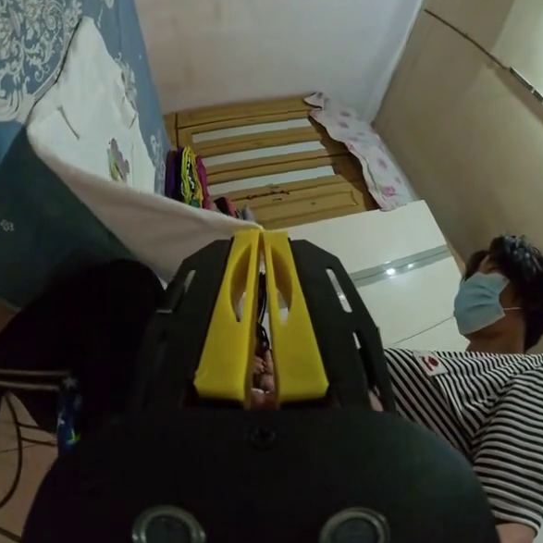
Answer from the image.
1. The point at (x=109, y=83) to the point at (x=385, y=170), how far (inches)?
About 136.4 inches
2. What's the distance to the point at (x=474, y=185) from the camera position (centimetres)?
About 287.8 centimetres
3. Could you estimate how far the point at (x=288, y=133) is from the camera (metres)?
About 3.597 metres
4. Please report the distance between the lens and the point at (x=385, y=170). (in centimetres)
About 323.6 centimetres
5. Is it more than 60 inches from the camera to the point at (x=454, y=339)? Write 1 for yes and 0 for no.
1
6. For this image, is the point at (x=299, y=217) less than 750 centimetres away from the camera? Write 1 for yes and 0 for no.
1
